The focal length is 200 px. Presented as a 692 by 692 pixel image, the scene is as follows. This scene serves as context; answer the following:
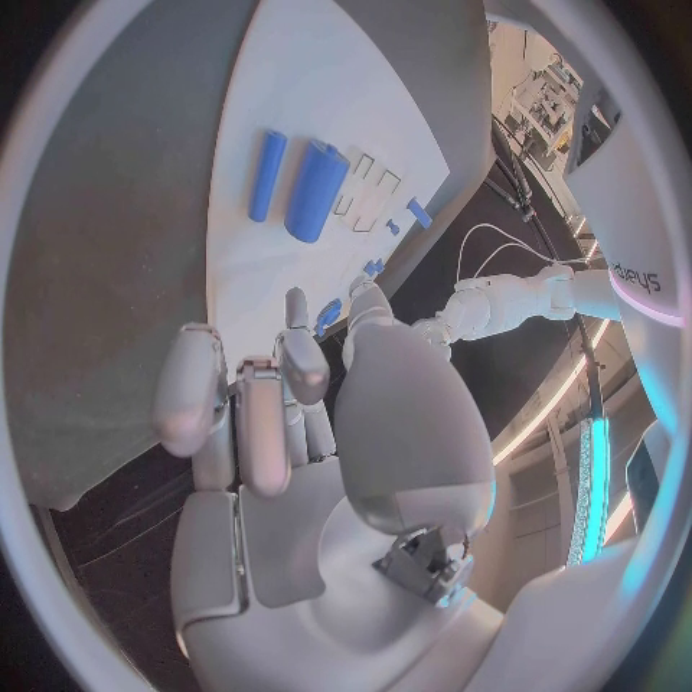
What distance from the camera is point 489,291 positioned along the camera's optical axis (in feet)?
1.183

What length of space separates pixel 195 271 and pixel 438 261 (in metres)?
0.841

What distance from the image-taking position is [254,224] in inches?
5.31

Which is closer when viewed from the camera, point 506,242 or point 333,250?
point 333,250

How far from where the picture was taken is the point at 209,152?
0.248 feet

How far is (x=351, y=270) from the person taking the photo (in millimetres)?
329

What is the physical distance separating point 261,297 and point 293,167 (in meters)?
0.125

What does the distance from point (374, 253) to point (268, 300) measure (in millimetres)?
208

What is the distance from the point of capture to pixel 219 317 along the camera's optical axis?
0.594ft

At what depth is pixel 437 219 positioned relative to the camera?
1.542 feet

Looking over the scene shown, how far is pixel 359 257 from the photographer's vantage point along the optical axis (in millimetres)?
313

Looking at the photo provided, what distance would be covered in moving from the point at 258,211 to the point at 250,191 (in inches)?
0.60

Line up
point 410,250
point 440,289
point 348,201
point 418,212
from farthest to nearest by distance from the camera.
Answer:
point 440,289 → point 410,250 → point 418,212 → point 348,201

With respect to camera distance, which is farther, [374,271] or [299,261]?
[374,271]

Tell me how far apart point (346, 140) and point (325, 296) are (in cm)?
22.7

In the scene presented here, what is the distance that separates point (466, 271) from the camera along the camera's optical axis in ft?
2.223

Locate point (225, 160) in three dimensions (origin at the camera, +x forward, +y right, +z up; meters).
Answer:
(0.084, -0.068, 0.088)

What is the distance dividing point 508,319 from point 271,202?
19.44 inches

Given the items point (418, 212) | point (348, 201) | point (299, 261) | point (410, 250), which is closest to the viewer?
point (348, 201)

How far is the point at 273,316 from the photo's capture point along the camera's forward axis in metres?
0.262

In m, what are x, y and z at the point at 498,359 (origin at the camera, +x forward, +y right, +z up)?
(0.856, 0.870, -0.065)

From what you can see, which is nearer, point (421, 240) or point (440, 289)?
point (421, 240)

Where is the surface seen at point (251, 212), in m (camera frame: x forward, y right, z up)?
(0.114, -0.061, 0.073)
